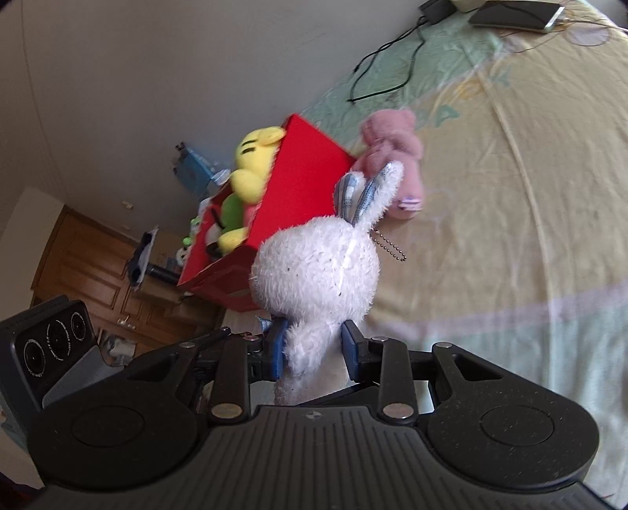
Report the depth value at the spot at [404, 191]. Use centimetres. Around 26.3 centimetres.
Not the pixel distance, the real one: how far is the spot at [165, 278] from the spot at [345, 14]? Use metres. Around 1.204 metres.
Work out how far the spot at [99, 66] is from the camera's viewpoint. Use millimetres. Around 642 millimetres.
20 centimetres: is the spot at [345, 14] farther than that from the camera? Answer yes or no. Yes.
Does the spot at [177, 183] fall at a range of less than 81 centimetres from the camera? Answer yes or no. No.
